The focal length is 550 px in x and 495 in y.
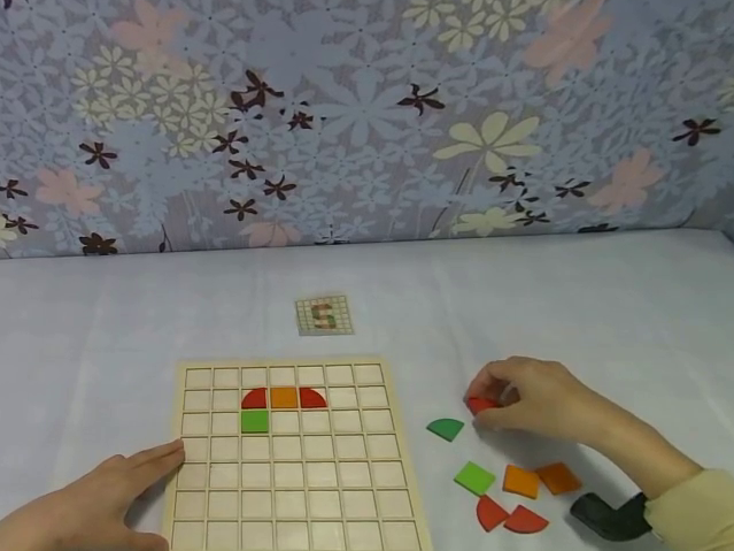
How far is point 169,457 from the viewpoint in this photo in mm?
461

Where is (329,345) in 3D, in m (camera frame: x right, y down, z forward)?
(-0.041, 0.085, 0.614)

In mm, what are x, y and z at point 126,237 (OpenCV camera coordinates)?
(-309, -58, 680)

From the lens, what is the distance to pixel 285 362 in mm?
588

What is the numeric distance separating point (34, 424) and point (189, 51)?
0.423 m

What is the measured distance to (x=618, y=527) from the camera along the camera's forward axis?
1.537ft

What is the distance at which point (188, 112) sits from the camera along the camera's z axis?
53.7cm

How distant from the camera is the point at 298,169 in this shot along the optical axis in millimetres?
627

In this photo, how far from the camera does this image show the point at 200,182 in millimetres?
619

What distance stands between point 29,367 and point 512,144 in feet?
1.863

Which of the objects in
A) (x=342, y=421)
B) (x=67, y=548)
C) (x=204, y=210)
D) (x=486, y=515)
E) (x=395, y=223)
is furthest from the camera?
(x=395, y=223)

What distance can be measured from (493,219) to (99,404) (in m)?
0.522

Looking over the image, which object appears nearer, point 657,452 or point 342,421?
point 657,452

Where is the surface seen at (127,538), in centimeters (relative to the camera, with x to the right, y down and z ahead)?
(-17.8, 22.4, 38.2)

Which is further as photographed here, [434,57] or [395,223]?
[395,223]

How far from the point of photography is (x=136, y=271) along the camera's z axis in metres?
0.691

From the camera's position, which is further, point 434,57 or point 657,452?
point 434,57

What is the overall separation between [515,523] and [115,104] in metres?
0.550

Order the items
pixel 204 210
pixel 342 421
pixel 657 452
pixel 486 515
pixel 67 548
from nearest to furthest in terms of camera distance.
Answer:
pixel 67 548
pixel 657 452
pixel 486 515
pixel 342 421
pixel 204 210

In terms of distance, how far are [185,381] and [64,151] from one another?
11.97 inches

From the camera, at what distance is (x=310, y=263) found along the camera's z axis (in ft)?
2.373

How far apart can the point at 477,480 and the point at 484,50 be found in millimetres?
402

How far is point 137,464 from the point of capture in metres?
0.432
